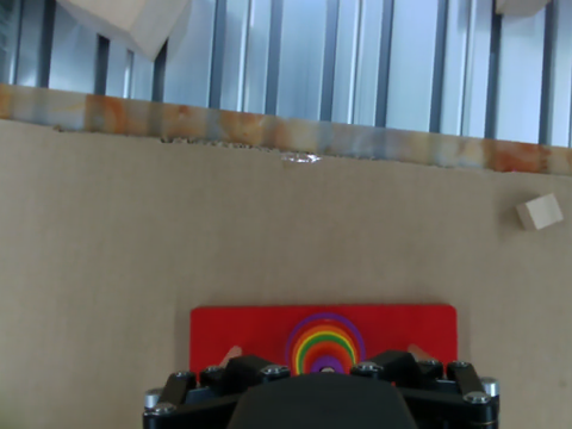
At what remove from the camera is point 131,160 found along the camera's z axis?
380 millimetres

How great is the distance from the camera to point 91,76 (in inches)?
15.35

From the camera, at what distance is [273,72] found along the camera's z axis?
1.270ft

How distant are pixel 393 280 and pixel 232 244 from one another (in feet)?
0.38

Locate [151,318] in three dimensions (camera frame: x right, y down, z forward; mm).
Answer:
(-91, 71, 373)

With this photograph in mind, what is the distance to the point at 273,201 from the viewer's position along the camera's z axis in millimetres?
375

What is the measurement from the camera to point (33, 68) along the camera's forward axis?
0.39 meters

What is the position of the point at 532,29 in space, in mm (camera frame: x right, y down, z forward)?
(179, -135, 383)

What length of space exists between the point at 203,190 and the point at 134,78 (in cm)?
9.4

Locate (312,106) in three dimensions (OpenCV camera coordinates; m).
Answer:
(0.019, -0.077, 0.385)

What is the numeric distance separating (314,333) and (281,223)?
81 millimetres

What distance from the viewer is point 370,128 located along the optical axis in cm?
38.2

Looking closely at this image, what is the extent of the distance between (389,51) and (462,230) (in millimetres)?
139

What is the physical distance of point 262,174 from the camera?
37.7cm

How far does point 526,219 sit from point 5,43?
0.38 meters

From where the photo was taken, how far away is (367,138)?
381 mm

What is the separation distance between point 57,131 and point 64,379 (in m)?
0.17

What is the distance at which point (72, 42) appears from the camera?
1.284 ft
